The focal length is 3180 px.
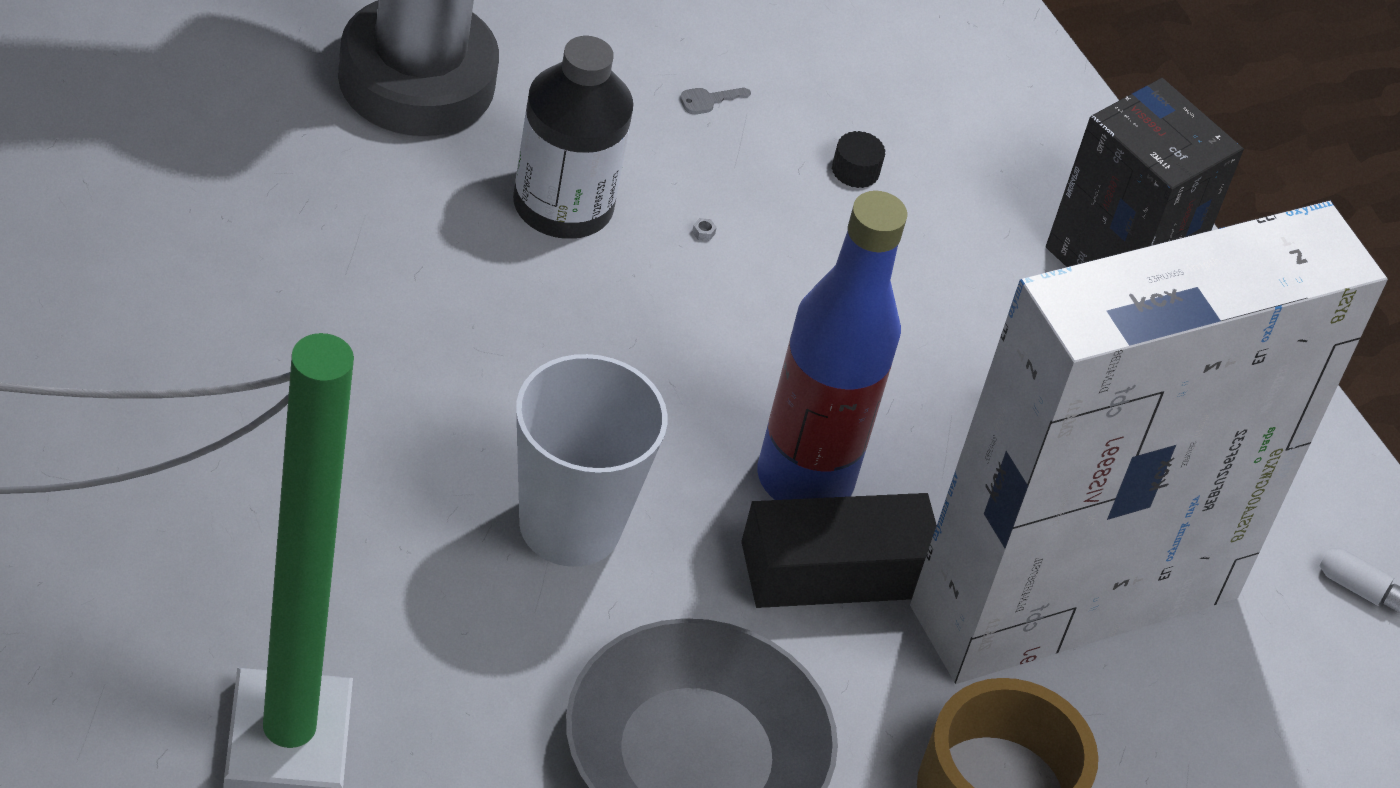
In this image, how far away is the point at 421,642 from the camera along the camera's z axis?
178.4 centimetres

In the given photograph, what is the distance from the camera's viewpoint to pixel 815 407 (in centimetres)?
181.4

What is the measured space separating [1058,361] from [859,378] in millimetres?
198

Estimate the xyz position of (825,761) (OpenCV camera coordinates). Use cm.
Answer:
(6.9, 20.1, 174.6)

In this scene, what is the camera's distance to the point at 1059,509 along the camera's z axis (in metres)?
1.714

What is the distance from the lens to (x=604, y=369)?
180.4 cm

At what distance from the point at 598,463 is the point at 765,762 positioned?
0.686 ft

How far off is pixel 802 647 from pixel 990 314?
0.979 feet

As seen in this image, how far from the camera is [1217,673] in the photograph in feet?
6.082

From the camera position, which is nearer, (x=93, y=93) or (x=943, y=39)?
(x=93, y=93)

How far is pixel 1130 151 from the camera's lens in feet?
6.387

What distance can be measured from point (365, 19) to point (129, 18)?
15.6 centimetres

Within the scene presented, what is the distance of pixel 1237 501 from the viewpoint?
1.795m

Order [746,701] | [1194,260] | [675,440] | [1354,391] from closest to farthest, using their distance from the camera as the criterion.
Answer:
[1194,260], [746,701], [675,440], [1354,391]

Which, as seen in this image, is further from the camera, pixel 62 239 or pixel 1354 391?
pixel 1354 391

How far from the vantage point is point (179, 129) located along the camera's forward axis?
2.007m

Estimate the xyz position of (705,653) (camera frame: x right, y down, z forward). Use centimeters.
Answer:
(0.3, 14.6, 179.1)
